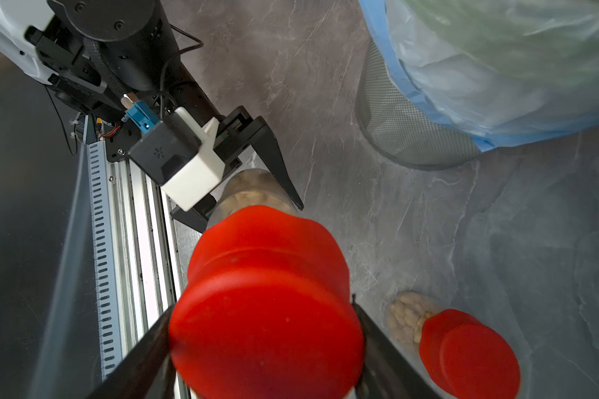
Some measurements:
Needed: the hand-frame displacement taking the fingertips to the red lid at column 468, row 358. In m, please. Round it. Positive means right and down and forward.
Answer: (+0.18, +0.14, +0.06)
